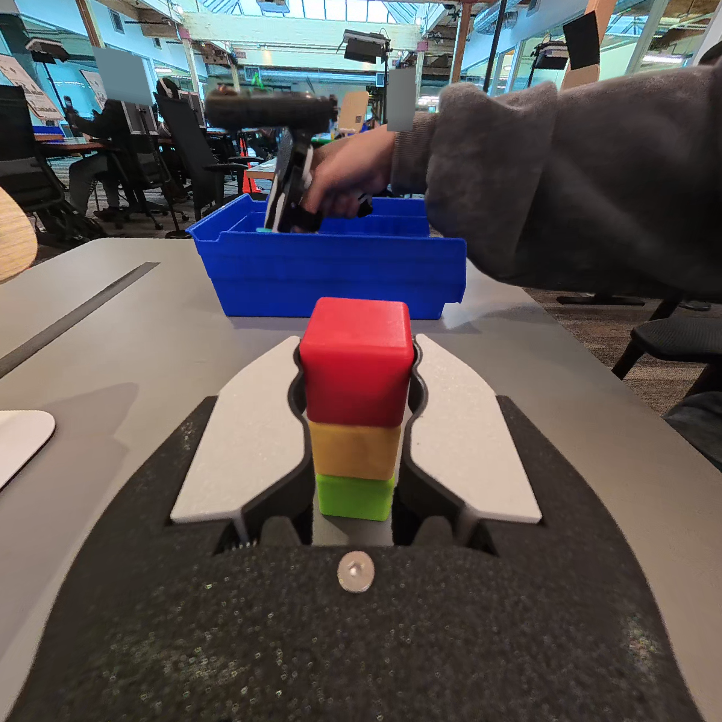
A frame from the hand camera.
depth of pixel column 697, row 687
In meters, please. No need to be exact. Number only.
0.13
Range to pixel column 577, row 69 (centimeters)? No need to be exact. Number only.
181
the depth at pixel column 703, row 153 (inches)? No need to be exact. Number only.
10
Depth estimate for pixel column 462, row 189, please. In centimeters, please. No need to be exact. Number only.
31
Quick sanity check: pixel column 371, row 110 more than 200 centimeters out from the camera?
yes
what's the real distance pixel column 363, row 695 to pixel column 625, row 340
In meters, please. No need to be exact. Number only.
2.21
